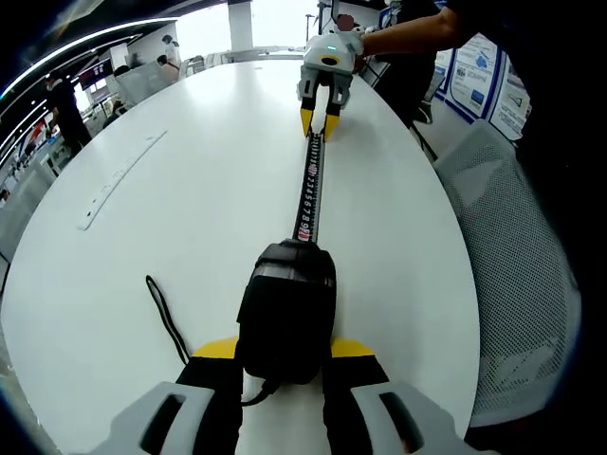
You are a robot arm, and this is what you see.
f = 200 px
- Length of the straight line joining the point at (390, 295) and the point at (250, 388)?
1: 149mm 2: 437mm 3: 255mm
- 1
- Tell me how much more distant the point at (331, 89) is than the case at (286, 308).
1: 279mm 2: 178mm
- 2
- what depth is the point at (250, 388) at
1: 127mm 2: 69mm
- 1
- Need depth of the point at (261, 106) from the camera.
1: 403mm 2: 772mm
- 1
